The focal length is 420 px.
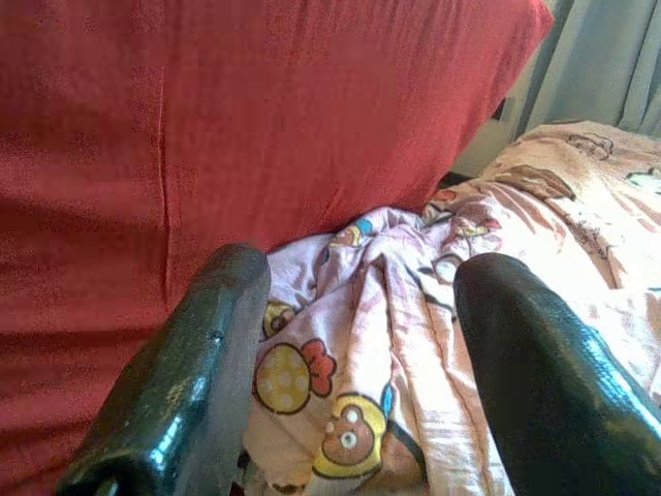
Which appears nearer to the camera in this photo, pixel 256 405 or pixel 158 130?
pixel 158 130

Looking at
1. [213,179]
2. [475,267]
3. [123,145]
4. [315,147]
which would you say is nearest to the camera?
[475,267]

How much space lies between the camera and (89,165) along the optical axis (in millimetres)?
240

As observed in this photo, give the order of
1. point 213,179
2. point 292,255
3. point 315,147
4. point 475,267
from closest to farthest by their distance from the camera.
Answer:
point 475,267
point 213,179
point 315,147
point 292,255

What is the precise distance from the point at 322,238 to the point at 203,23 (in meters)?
0.37

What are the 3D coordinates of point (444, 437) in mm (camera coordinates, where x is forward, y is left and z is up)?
(370, -99, -168)

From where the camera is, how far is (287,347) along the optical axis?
42.5 centimetres

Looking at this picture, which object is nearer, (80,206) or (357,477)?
(80,206)

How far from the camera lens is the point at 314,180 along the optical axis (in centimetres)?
45.5

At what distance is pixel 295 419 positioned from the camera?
0.39 metres

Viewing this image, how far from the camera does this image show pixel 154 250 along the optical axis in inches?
12.88

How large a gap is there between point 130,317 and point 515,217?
68.7 centimetres

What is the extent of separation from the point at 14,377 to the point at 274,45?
302 millimetres

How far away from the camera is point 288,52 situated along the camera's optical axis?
11.75 inches

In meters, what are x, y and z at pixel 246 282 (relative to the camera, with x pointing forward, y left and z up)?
(0.085, 0.018, -0.007)

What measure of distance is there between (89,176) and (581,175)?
3.310 feet

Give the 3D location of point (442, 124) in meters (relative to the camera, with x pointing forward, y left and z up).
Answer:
(0.595, -0.157, 0.180)

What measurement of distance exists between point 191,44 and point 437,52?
0.30m

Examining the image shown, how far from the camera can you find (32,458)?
35.6 cm

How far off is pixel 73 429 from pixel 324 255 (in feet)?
1.08

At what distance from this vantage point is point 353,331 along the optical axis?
41.9 cm

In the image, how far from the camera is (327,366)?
40.1 cm

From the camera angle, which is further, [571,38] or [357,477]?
[571,38]
